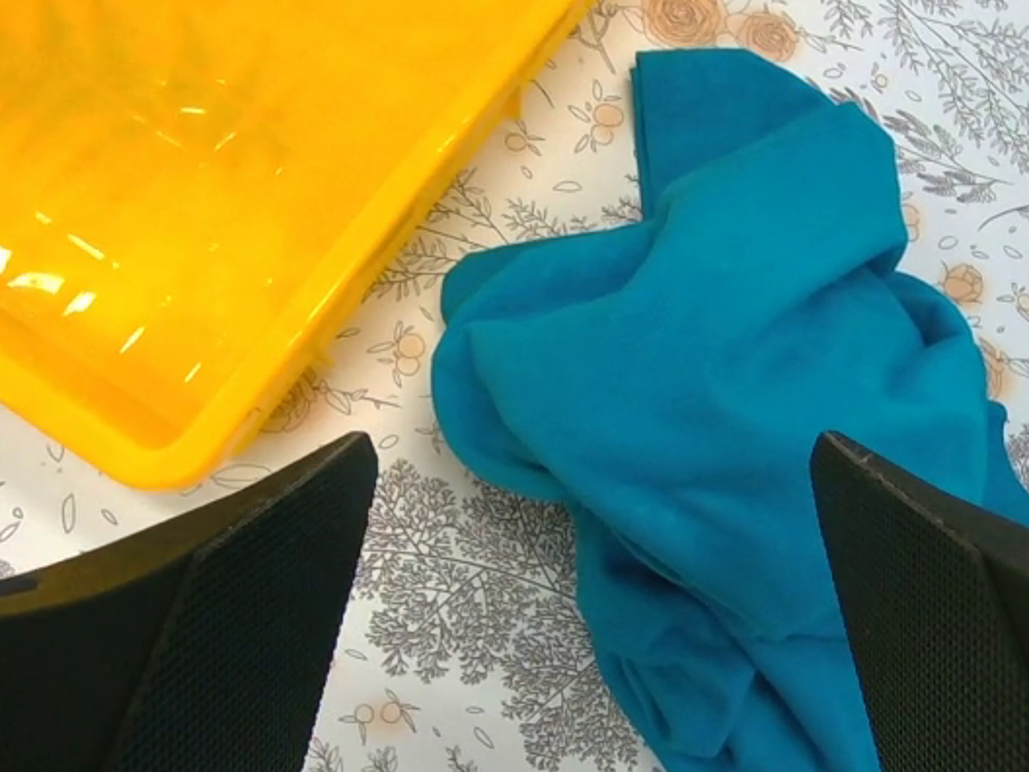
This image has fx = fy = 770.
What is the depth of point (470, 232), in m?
0.308
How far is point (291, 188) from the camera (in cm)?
30.1
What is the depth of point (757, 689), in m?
0.251
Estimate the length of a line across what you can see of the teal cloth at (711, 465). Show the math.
True span ≈ 14.6 cm
Opposite edges: (577, 553), (954, 307)
Span in the image = √((954 − 577)² + (553 − 307)²) = 450 px
